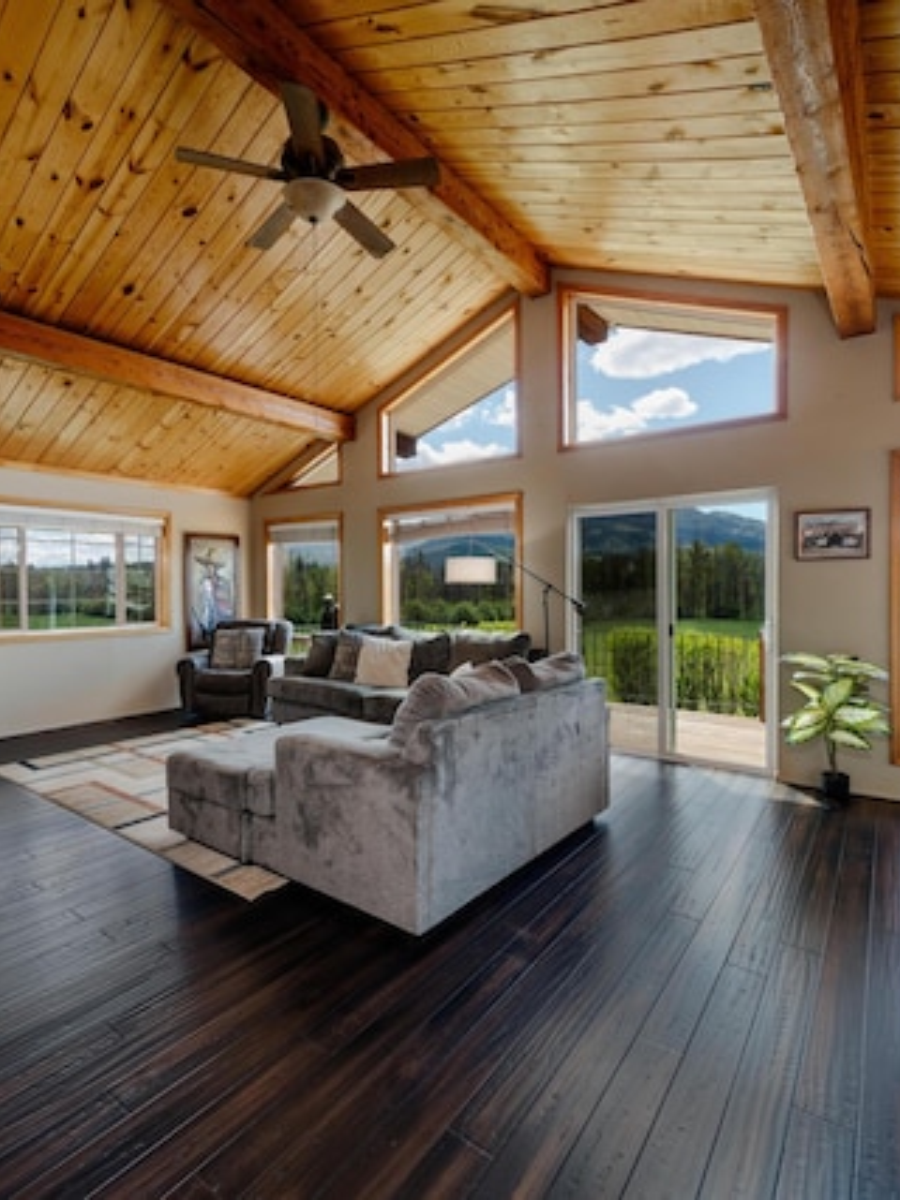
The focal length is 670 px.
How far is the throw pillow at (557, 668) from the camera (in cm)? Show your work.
Opposite edges: (534, 679), (584, 662)
Actual size ≈ 25.4 cm
Apparent size = √((584 − 534)² + (679 − 662)²) = 53 px
Distance from the camera = focal length × actual size / apparent size = 670 × 25.4 / 53 = 321.1 cm
